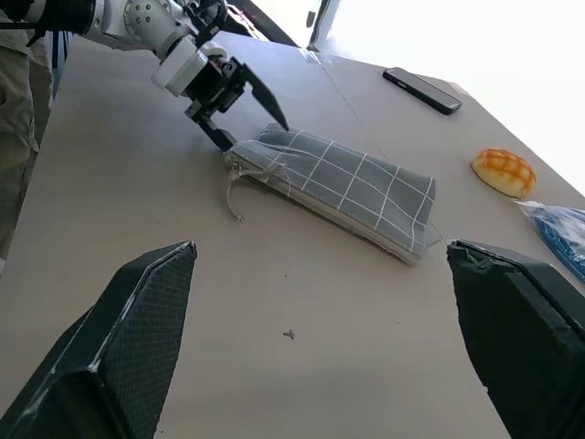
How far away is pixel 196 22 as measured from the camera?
33.6 cm

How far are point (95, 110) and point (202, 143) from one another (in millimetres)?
120

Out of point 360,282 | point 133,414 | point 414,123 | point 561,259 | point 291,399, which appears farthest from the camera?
point 414,123

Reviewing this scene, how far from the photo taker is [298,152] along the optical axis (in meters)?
0.393

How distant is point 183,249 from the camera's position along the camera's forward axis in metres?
0.093

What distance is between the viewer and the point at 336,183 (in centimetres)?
37.2

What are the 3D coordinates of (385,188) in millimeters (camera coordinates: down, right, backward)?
(-33, 106, -391)

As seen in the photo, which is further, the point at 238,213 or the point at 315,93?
the point at 315,93

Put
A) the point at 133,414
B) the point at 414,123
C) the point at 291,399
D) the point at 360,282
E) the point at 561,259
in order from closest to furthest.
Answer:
the point at 133,414, the point at 291,399, the point at 360,282, the point at 561,259, the point at 414,123

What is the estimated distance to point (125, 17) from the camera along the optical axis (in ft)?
1.071

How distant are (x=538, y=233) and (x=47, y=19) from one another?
602 mm

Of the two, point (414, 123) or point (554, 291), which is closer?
point (554, 291)

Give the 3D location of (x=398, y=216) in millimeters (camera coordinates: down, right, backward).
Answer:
(-3, 115, -372)

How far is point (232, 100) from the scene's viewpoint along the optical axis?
1.234 ft

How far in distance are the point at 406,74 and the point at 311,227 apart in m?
0.584

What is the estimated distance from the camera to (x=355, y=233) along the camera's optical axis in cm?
37.1

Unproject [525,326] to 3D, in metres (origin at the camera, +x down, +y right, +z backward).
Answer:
(0.021, 0.046, -0.068)

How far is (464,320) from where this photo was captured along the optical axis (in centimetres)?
9.0

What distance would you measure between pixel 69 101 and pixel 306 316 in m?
0.341

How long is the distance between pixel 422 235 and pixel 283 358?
0.669ft

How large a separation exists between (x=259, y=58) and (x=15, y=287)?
53.6 centimetres

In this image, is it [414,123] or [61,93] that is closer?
[61,93]

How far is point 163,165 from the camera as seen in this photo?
35.4 cm
